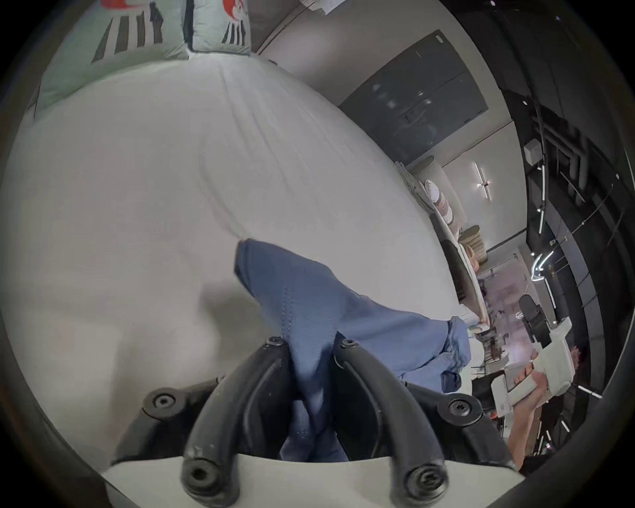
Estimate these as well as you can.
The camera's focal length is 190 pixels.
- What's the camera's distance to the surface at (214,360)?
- 0.10 m
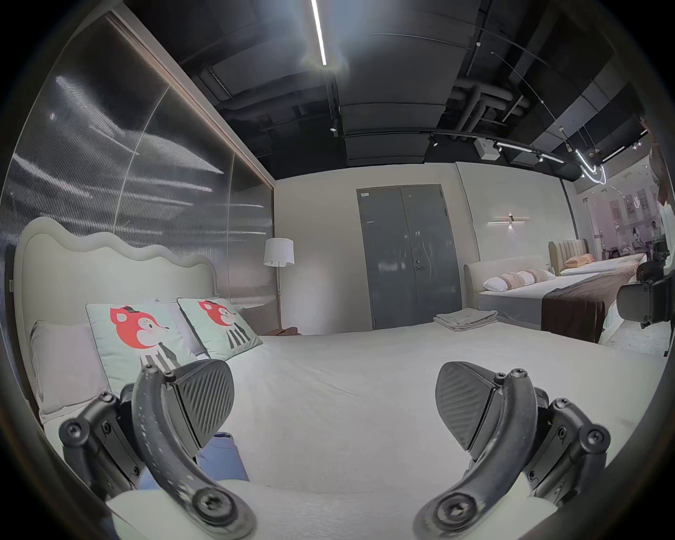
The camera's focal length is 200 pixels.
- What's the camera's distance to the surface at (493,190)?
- 2.75 m
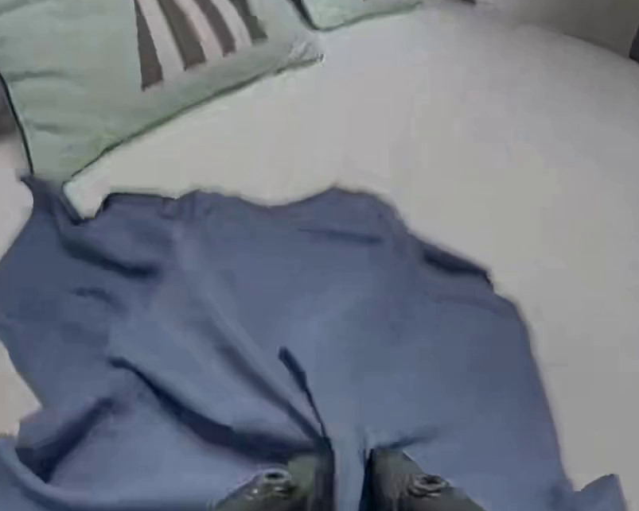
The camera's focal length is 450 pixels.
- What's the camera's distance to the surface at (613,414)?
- 0.23 m
